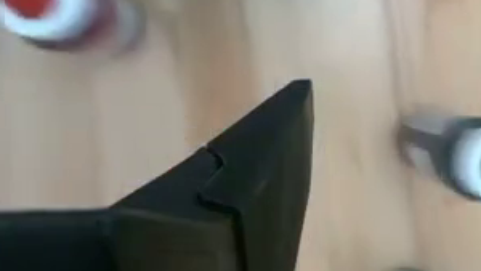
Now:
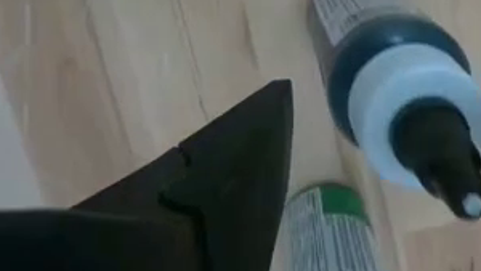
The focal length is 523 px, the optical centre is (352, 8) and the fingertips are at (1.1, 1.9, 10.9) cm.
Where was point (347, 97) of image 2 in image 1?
[450, 162]
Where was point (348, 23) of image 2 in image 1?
[441, 128]
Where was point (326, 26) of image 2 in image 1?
[424, 129]
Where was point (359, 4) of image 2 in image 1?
[445, 115]
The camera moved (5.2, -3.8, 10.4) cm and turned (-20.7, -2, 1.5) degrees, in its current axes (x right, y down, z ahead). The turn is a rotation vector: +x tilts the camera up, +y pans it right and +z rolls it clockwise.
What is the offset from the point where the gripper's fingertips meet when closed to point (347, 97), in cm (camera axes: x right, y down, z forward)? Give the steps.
In image 1: (450, 162)
Lens distortion: small
With the camera's turn undone = (450, 162) rotated by (20.7, 2, -1.5) degrees = (467, -34)
Shift in y = -34 - 97 = -131 px
Pixels from centre = -34 - 8 = -42 px
Depth = (focal length * move down - pixels from centre * move ahead) / shift = (523 * (-3.8) - (-42) * 10.4) / (-131) = (-1987.4 - (-436.8)) / (-131) = -1550.6 / (-131) = 11.8 cm
Right of the camera = (x - centre x) * depth / focal length = (347 - 352) * 11.8 / 523 = -0.1 cm
Down from the camera = (y - centre y) * depth / focal length = (97 - 8) * 11.8 / 523 = 2.0 cm
From the fingertips = (right, down, depth) - fingertips = (-0.1, 2.0, 11.8) - (1.1, 1.9, 10.9) = (-1.2, 0.1, 0.9) cm
Between the fingers? maybe
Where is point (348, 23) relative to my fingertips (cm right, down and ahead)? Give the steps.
In image 1: (441, 128)
Lens distortion: small
With the camera's turn undone = (441, 128) rotated by (20.7, 2, -1.5) degrees = (459, -66)
Shift in x = 459 - 348 = 111 px
Pixels from centre = 459 - 352 = 107 px
Depth = (focal length * move right - pixels from centre * move ahead) / shift = (523 * 5.2 - 107 * 10.4) / 111 = (2719.6 - 1112.8) / 111 = 1606.8 / 111 = 14.5 cm
Right of the camera = (x - centre x) * depth / focal length = (348 - 352) * 14.5 / 523 = -0.1 cm
Down from the camera = (y - centre y) * depth / focal length = (23 - 8) * 14.5 / 523 = 0.4 cm
From the fingertips = (right, down, depth) - fingertips = (-0.1, 0.4, 14.5) - (1.1, 1.9, 10.9) = (-1.2, -1.5, 3.6) cm
Between the fingers? no
